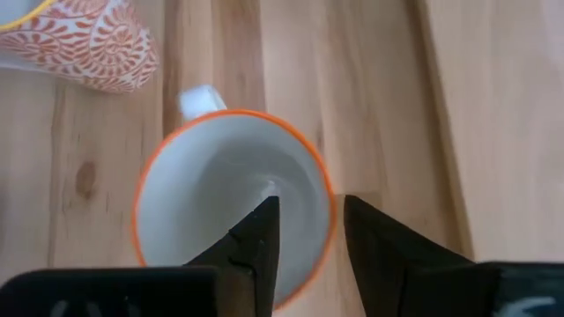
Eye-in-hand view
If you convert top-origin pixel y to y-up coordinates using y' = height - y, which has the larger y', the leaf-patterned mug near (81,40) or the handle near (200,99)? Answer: The leaf-patterned mug
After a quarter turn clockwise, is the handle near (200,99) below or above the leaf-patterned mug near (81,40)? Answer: Below
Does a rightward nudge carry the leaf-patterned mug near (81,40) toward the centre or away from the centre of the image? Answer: Toward the centre
